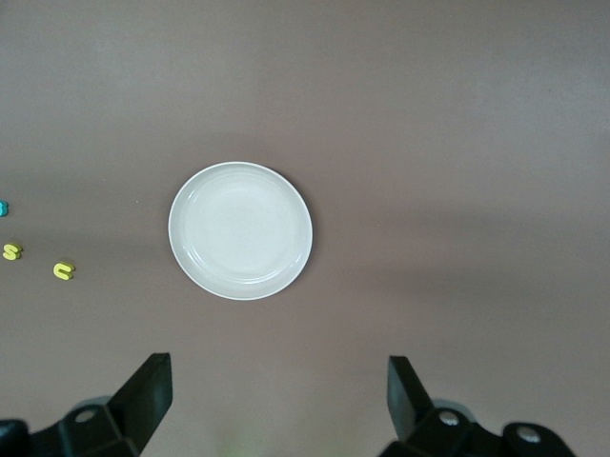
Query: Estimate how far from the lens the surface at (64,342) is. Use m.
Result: 0.59 metres.
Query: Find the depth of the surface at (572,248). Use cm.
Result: 53 centimetres.
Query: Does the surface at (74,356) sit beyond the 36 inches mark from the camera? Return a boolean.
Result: False
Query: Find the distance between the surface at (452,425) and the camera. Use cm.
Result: 10 centimetres.
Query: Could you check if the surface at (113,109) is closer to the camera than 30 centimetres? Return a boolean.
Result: False
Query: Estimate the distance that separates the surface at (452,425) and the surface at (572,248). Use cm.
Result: 55 centimetres.
